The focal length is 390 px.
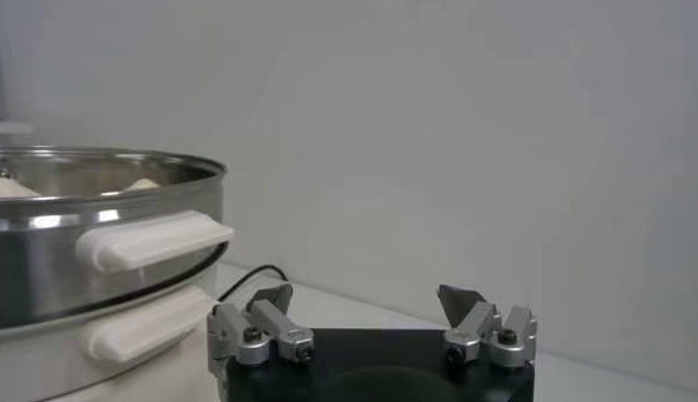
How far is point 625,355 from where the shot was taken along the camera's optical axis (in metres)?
0.459

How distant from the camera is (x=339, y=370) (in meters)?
0.136

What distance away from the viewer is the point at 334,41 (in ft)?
1.827

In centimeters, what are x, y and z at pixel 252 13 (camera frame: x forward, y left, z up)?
(61.1, 15.5, 29.9)

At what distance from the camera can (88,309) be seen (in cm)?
22.9

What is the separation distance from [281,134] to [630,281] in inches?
20.14

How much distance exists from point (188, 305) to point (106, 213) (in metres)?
0.087

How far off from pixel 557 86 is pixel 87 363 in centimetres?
51.2

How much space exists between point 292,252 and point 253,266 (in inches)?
3.50

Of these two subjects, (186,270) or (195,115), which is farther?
(195,115)

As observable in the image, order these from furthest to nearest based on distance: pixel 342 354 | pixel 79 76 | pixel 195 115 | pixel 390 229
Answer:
pixel 79 76 → pixel 195 115 → pixel 390 229 → pixel 342 354

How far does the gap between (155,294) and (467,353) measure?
0.693 feet

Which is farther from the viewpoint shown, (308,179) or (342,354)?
(308,179)

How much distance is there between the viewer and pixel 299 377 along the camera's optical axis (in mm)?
132

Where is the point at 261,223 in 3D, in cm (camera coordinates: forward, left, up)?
(66.2, 15.1, -3.9)

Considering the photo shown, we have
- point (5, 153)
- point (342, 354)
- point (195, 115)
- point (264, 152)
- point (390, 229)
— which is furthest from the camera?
point (195, 115)

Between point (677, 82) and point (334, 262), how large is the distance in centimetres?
47.7

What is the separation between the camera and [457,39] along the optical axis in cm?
48.3

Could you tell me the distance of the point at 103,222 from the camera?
228 mm

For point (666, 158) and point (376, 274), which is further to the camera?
point (376, 274)

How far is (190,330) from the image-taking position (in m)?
0.317

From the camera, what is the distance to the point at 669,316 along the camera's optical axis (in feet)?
1.425

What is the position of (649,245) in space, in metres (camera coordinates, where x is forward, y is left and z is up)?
(0.430, -0.339, -0.050)
